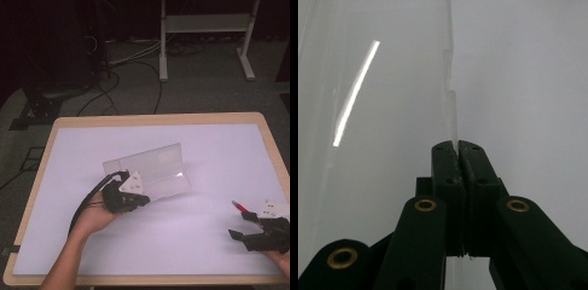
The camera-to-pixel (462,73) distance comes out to 20.4cm.
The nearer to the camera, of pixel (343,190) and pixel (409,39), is pixel (343,190).
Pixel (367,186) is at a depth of 17.7cm.
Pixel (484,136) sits 18.2cm from the camera.
